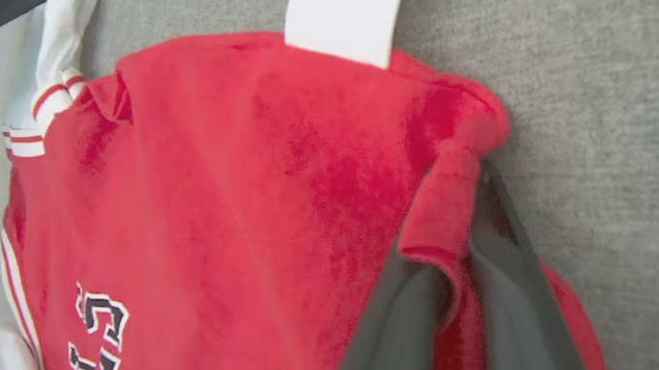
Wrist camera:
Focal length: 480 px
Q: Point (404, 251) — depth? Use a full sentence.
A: Point (404, 251) lies at roughly 7.7 cm from the camera.
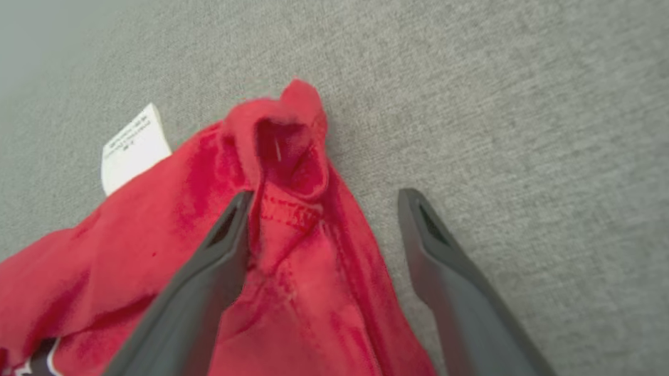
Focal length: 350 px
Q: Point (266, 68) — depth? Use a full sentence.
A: Point (266, 68) lies at roughly 14.7 cm from the camera.
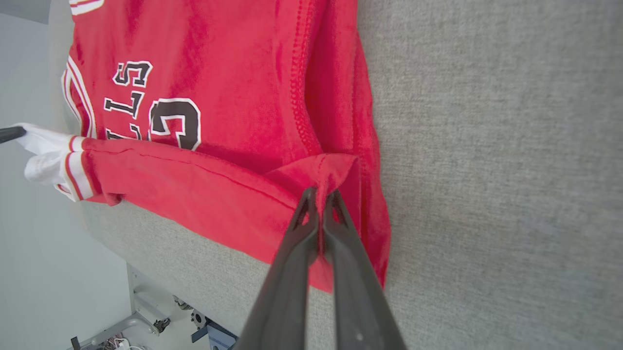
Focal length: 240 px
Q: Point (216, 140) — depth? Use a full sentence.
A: Point (216, 140) lies at roughly 18.0 cm from the camera.
